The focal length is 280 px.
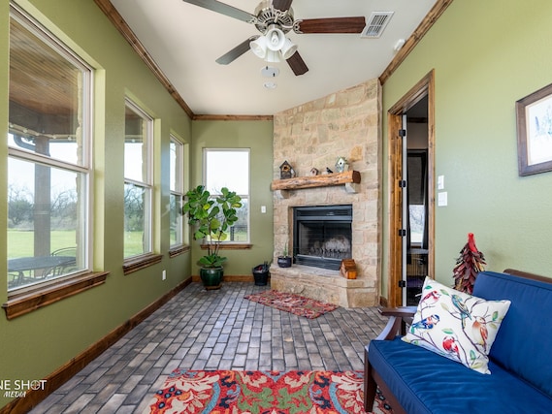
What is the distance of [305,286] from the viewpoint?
399 cm

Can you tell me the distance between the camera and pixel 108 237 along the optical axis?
2.47m

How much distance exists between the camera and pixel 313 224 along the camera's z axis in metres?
4.45

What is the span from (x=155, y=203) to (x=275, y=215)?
1954mm

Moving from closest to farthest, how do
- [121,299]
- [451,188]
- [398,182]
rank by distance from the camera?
[451,188], [121,299], [398,182]

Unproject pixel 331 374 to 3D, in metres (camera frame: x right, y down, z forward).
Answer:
(0.40, 1.21, 2.01)

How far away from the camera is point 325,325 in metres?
2.94

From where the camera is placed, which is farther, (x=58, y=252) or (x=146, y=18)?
(x=146, y=18)

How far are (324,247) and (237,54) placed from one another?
9.68ft

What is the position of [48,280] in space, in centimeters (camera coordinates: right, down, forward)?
(-158, 51, 195)

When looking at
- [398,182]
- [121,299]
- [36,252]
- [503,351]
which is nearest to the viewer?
[503,351]

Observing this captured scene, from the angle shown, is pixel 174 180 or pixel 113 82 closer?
pixel 113 82

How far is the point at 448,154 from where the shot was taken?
7.54ft

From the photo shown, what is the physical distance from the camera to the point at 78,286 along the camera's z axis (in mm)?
2077

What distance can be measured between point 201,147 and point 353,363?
410 cm

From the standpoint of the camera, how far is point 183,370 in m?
2.08

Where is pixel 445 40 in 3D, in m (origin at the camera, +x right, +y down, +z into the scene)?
(1.41, -1.38, 2.30)

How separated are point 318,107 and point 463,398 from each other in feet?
12.8

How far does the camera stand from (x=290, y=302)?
3.69m

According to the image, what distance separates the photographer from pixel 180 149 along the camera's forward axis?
4806 millimetres

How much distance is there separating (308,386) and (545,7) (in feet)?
8.46

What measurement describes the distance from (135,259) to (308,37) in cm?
295

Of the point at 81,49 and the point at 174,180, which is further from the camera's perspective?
the point at 174,180
